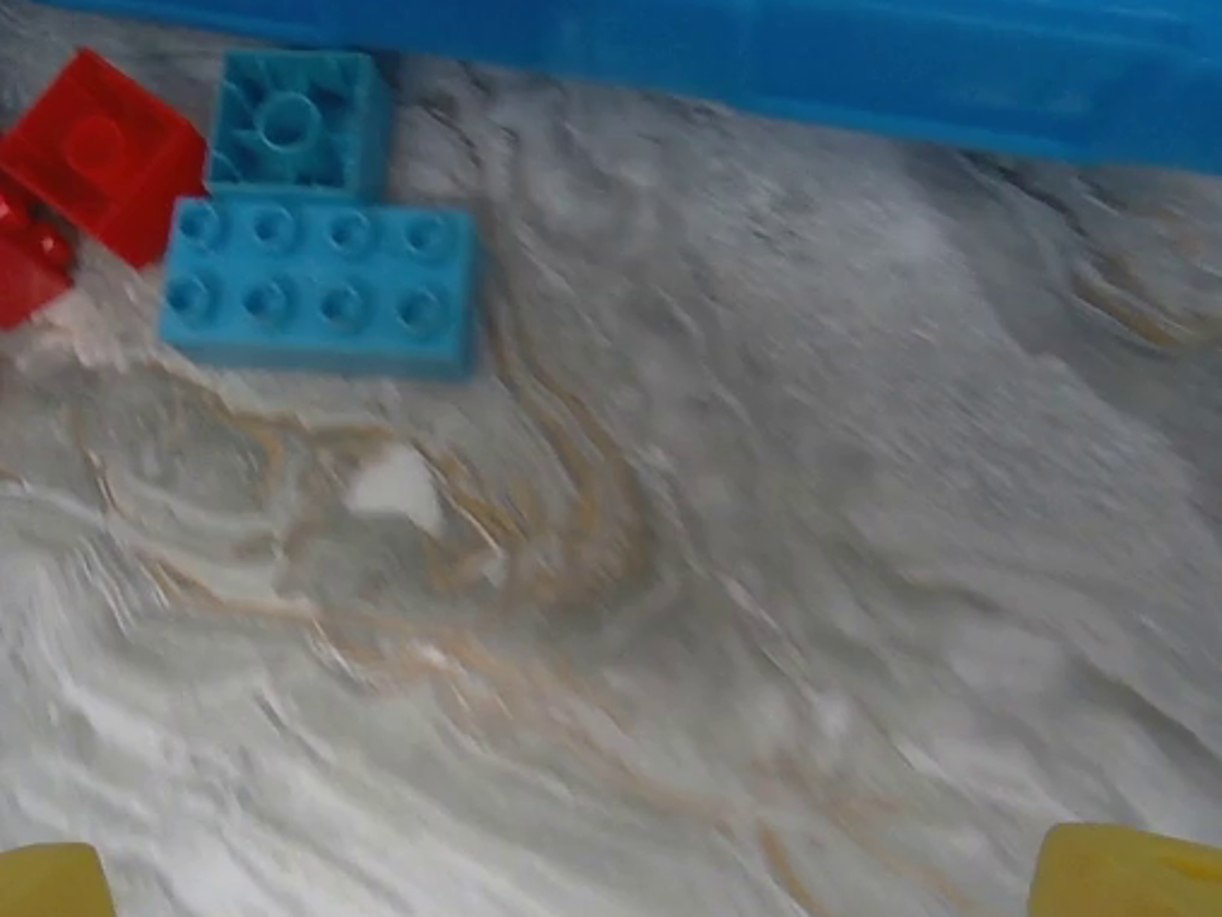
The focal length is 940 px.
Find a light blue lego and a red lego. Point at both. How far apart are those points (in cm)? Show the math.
Light blue lego: at (282, 280), depth ≈ 19.5 cm
Red lego: at (102, 148), depth ≈ 19.9 cm
Difference across the image ≈ 5.0 cm
Depth difference = 19.9 - 19.5 = 0.4 cm
Straight-line distance = √(difference across the image² + depth difference²) = √(5.0² + 0.4²) = 5.0 cm
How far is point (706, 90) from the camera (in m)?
0.18
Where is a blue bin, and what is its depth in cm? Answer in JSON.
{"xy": [1160, 54], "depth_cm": 15.5}
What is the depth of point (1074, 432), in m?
0.20
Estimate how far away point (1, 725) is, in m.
0.20
